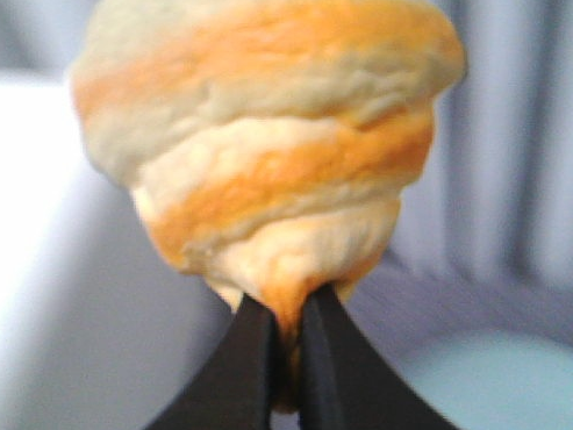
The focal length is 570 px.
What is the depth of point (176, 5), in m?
0.100
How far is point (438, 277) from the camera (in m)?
0.447
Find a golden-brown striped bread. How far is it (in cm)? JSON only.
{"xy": [263, 67], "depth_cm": 9.5}
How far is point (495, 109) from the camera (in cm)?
38.5
